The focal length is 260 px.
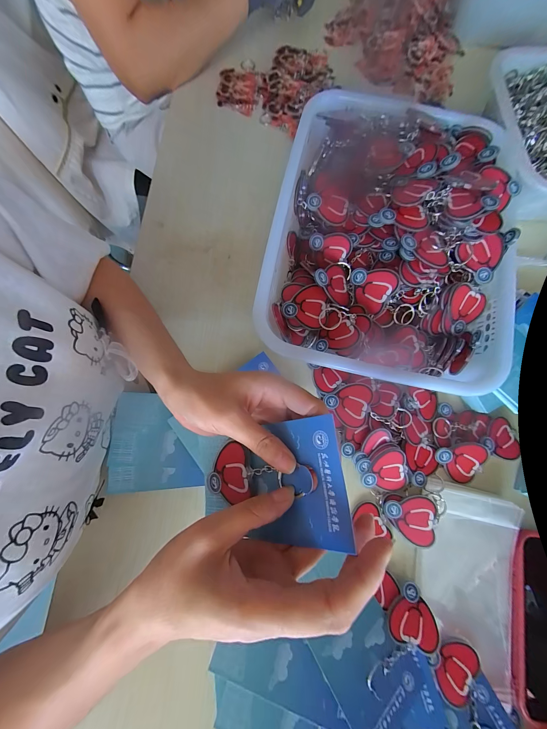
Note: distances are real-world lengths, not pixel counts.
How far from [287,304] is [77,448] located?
240 millimetres

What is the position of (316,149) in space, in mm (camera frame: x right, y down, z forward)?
(56, -277, 332)

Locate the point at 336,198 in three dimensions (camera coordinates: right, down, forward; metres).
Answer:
(0.074, -0.197, 0.306)

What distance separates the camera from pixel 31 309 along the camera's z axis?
0.182 meters

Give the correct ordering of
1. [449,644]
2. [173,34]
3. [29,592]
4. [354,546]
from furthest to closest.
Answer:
[173,34] > [449,644] > [29,592] > [354,546]

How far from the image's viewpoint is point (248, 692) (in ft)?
0.762

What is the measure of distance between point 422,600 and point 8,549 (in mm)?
364

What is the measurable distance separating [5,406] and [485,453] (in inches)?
17.56

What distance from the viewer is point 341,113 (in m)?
0.330

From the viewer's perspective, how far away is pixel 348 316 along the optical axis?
27.9 cm

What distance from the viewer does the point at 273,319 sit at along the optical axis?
0.926ft

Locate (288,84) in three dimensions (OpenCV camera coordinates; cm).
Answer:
(2.4, -45.0, 41.3)

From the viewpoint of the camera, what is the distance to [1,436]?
15.6 centimetres

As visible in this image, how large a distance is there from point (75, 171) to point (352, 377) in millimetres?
871

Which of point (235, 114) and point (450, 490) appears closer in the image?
point (450, 490)

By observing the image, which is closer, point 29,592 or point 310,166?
point 29,592

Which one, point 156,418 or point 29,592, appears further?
point 156,418

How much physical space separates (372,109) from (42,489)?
52.8 cm

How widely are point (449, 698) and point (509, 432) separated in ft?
0.909

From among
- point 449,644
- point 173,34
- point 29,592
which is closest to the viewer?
point 29,592

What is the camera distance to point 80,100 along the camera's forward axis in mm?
679

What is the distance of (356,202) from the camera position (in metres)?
0.302

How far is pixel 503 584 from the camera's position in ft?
0.913
